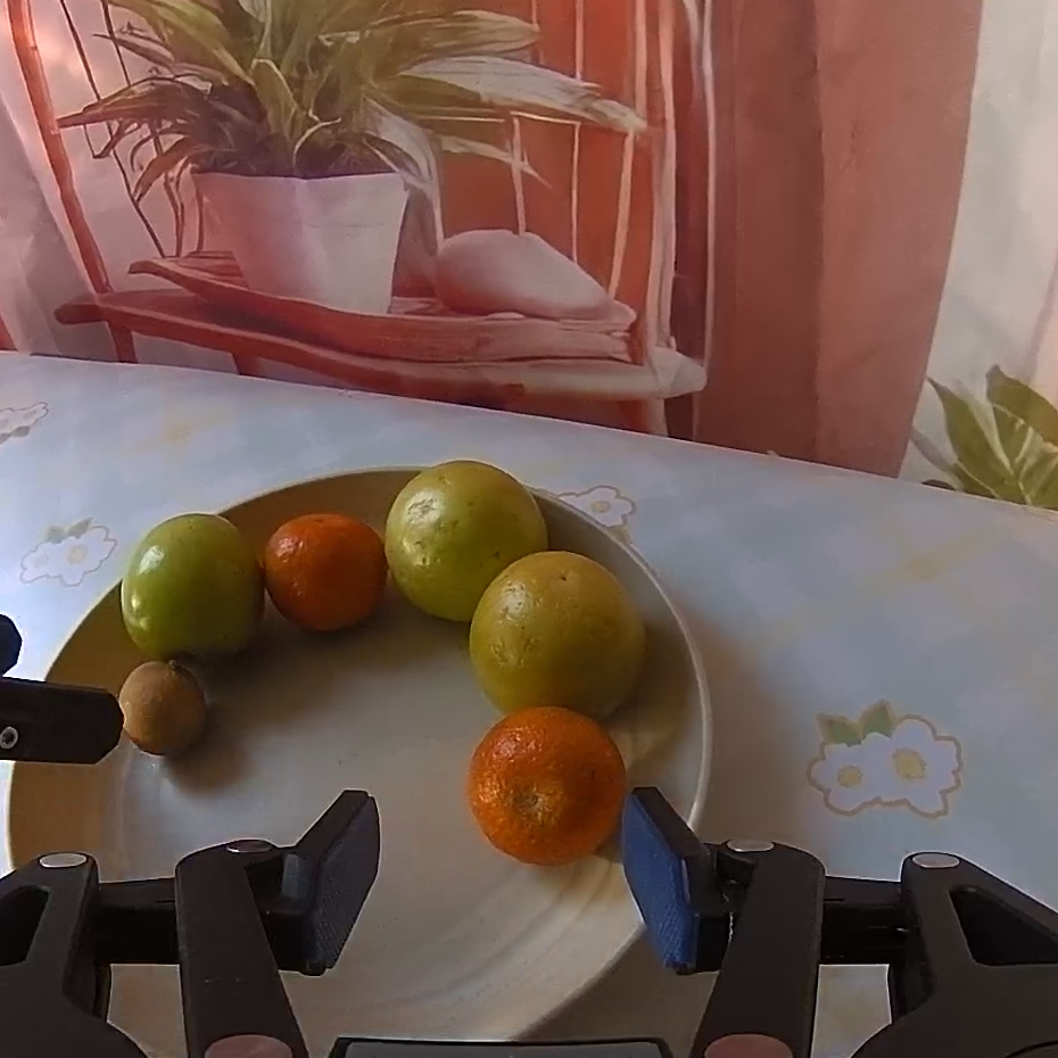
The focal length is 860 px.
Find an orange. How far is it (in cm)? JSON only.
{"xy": [545, 782], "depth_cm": 18.9}
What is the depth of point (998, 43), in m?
0.232
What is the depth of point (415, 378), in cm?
46.7
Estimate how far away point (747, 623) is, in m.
0.257
